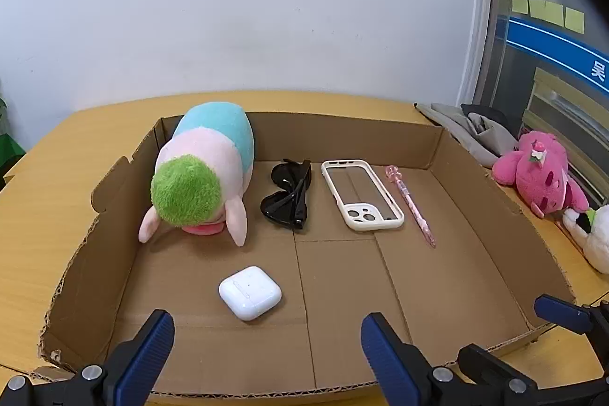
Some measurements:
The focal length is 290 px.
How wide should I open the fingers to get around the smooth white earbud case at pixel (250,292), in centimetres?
About 4.3 cm.
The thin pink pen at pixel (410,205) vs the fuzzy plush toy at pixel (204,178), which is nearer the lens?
The fuzzy plush toy.
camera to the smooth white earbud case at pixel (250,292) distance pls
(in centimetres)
About 22.7 cm.
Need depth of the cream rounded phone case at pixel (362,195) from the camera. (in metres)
About 0.371 m.
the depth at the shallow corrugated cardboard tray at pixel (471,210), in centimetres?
About 33.3 cm.
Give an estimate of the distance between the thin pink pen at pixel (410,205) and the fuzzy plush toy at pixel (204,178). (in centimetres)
About 26.9 cm.
